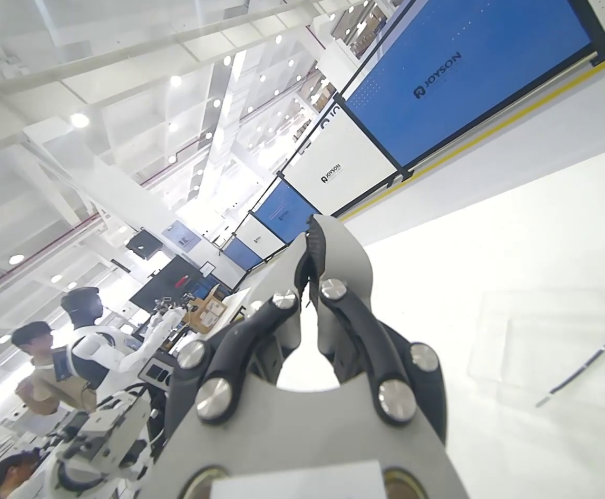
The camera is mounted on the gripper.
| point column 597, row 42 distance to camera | 1.15 m |
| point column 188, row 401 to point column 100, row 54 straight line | 4.27 m |
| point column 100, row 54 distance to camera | 2.82 m |
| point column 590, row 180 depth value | 0.25 m |
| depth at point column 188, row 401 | 0.07 m |
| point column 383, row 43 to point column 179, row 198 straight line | 5.22 m |
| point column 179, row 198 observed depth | 5.63 m |
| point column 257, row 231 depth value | 4.65 m |
